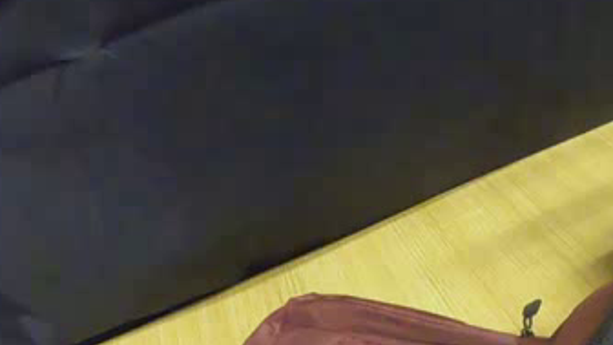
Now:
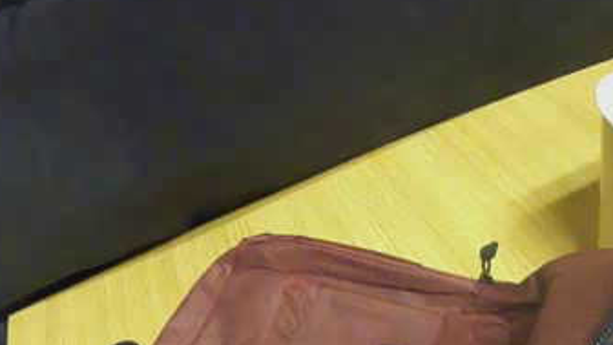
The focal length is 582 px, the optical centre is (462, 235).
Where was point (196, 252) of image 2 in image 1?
[248, 305]
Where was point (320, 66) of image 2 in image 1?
[369, 121]
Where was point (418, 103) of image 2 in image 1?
[468, 153]
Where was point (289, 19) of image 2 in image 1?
[336, 75]
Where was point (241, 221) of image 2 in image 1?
[294, 275]
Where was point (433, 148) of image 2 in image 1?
[484, 198]
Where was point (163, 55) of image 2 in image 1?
[211, 114]
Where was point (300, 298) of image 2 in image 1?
out of view
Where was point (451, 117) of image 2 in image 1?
[501, 166]
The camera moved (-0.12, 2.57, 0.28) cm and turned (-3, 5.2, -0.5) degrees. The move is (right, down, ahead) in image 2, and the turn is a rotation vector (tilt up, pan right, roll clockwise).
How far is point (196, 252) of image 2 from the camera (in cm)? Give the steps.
Match in image 1: (248, 305)
Lens distortion: too large to triangulate
Estimated depth ≈ 50.0 cm
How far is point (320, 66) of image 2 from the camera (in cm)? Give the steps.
Match in image 1: (369, 121)
Lens distortion: too large to triangulate
Estimated depth ≈ 45.7 cm
